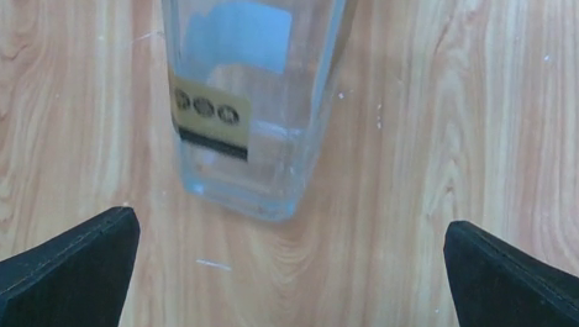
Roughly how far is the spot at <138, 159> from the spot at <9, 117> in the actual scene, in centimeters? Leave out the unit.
10.6
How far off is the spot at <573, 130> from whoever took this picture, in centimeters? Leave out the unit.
25.2
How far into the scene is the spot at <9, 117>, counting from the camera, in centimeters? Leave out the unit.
35.9
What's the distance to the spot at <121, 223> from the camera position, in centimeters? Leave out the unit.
13.7
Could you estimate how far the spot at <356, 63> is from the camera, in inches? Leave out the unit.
11.2
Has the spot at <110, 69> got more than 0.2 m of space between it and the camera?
Yes.
